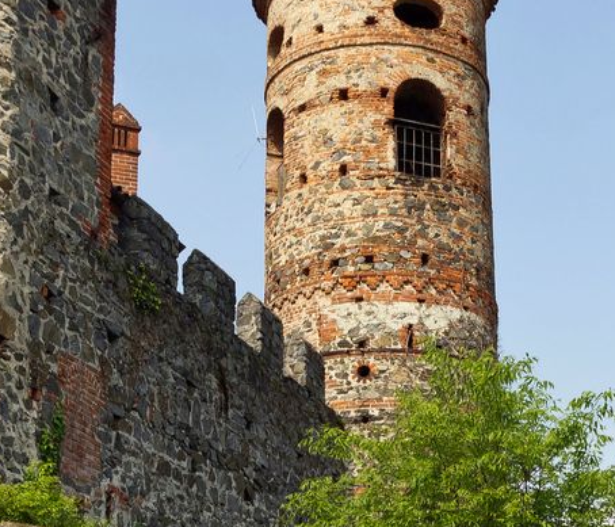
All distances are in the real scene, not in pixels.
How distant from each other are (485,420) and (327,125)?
1012 centimetres

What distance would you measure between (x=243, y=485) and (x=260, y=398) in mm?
1497

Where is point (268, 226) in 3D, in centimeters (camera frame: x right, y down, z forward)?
(-67, -64, 2793)

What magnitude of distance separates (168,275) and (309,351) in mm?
5528

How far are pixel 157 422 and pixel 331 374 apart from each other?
24.3 feet

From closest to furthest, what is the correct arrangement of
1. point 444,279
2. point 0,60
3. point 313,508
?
1. point 0,60
2. point 313,508
3. point 444,279

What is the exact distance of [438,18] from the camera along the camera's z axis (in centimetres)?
2850

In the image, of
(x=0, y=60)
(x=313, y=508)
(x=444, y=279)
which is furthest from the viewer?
(x=444, y=279)

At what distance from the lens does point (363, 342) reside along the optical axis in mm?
25841

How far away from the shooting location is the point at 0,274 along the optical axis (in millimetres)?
15294

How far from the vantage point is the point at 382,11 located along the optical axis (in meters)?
27.9

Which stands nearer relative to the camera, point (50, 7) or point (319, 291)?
point (50, 7)

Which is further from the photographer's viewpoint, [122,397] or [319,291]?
[319,291]

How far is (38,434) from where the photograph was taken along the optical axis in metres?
15.6

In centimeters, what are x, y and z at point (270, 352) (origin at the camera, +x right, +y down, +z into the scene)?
(-53, 127, 2295)

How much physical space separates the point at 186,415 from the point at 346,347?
21.6ft

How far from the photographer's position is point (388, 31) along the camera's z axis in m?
27.8

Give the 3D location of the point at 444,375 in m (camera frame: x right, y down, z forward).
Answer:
(1.70, 1.39, 19.75)

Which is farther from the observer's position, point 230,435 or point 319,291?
point 319,291

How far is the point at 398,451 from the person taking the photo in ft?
60.9

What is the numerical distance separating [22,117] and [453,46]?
13.6m

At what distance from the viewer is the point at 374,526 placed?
17518 mm

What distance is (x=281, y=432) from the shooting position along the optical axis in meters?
22.9
